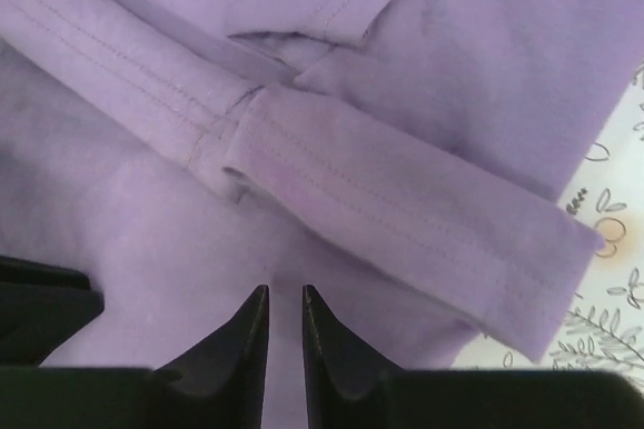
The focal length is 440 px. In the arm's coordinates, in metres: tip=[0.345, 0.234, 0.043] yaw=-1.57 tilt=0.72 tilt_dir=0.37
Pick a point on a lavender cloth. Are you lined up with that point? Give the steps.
Lavender cloth: pixel (385, 168)
Where the gripper would land if lowered straight down: (299, 280)
Offset right in the picture ≈ 0.032 m
Offset up in the picture ≈ 0.043 m
Picture right, in the arm's axes = (cos(yaw), sin(yaw)) = (cos(-1.57), sin(-1.57)) = (0.001, -1.000)
Picture up, in the arm's axes = (-sin(yaw), cos(yaw)) = (1.000, 0.001)
Move = offset right × picture right + offset up × picture up = 0.032 × (0.001, -1.000) + 0.043 × (1.000, 0.001) = (0.043, -0.032) m
Goal = tip + move = (0.345, 0.234) + (0.043, -0.032) = (0.388, 0.202) m
Length of the move = √(0.043² + (-0.032)²) = 0.054 m
Lined up (within 0.02 m)? 0.054 ≥ 0.02, so no
